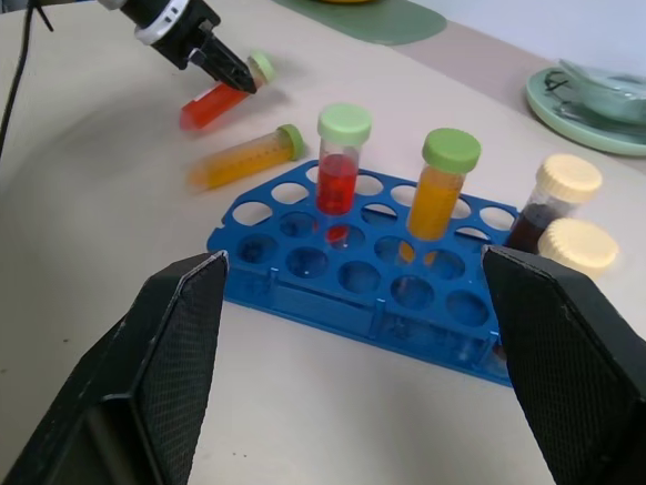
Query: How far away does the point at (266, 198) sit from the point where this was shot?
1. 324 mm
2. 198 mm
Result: 1. 324 mm
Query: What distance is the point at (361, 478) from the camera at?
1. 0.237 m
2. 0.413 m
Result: 1. 0.237 m
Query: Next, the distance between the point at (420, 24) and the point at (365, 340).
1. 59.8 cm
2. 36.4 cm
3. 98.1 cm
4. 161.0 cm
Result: 1. 59.8 cm
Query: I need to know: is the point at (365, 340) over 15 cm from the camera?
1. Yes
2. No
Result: 1. Yes
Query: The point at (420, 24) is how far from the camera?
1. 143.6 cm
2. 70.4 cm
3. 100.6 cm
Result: 2. 70.4 cm
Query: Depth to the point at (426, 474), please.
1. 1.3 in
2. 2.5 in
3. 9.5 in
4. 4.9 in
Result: 3. 9.5 in
